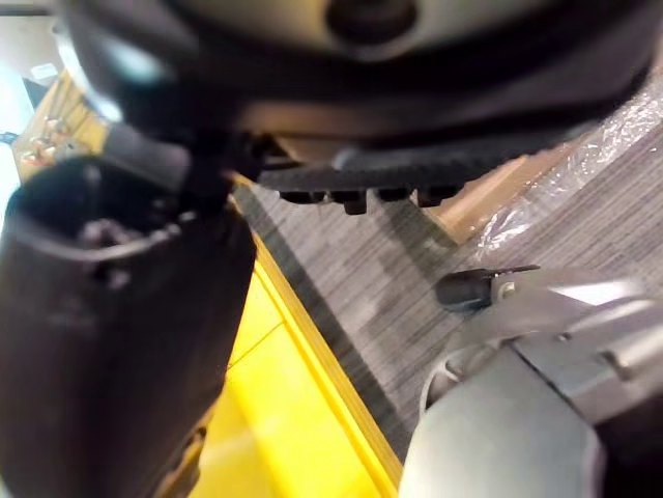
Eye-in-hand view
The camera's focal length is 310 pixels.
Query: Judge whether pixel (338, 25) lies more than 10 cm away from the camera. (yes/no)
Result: no
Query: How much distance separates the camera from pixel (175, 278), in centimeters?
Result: 6.4 cm
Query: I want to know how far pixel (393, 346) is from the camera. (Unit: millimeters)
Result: 674 mm
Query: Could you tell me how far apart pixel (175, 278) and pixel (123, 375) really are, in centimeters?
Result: 4.2 cm
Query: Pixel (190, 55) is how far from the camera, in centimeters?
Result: 6.7 cm
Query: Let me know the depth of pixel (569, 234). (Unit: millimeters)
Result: 575 mm
